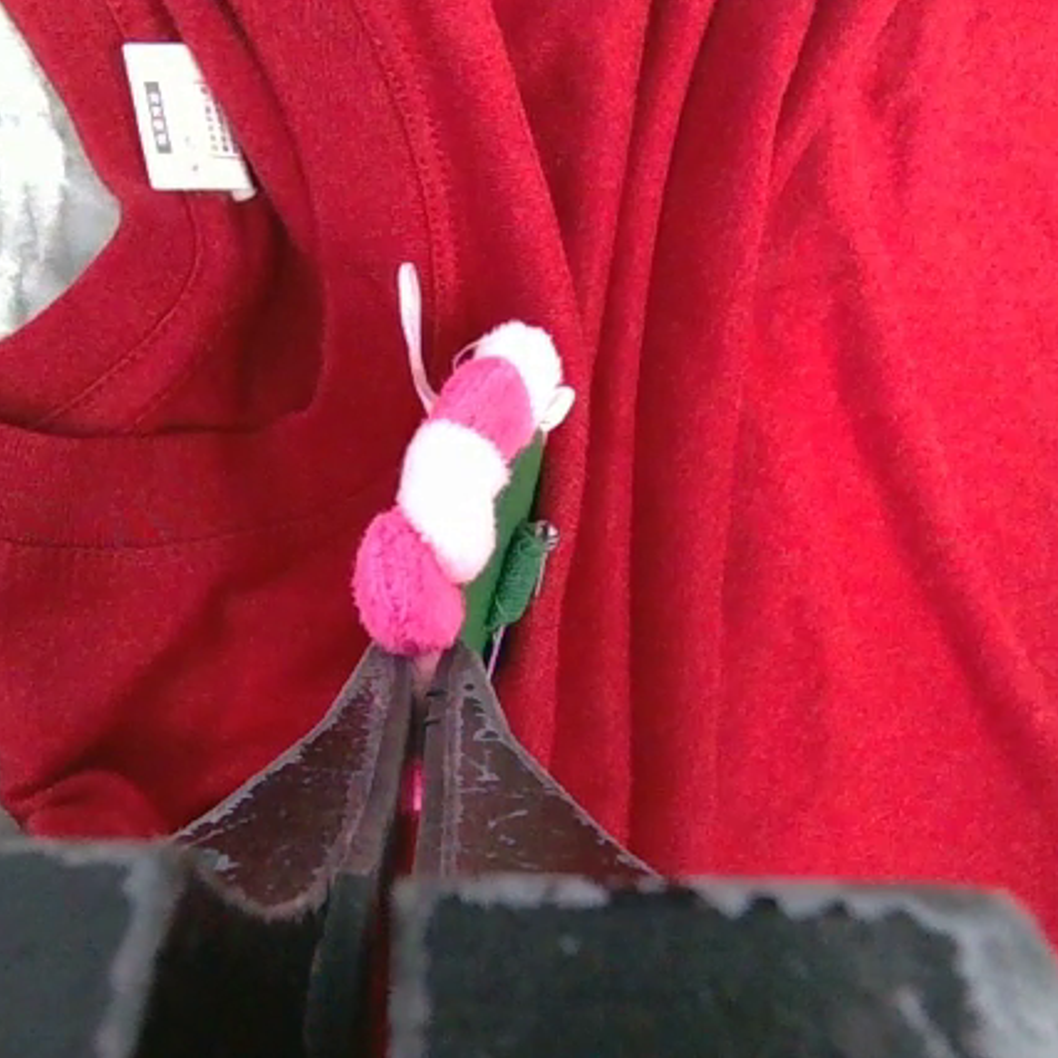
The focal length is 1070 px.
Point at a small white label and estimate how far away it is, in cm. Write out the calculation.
Location: (184, 135)
Edge pixels: (169, 42), (203, 189)
Span in pixels = sqrt((203 - 169)^2 + (189 - 42)^2) = 151 px
True span ≈ 2.5 cm
Distance from the camera = focal length * true span / span in pixels = 1070 * 2.5 / 151 = 17.7 cm
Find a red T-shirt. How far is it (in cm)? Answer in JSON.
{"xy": [987, 234], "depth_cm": 24.7}
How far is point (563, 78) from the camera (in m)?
0.200
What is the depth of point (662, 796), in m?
0.205
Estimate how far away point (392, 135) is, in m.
0.179
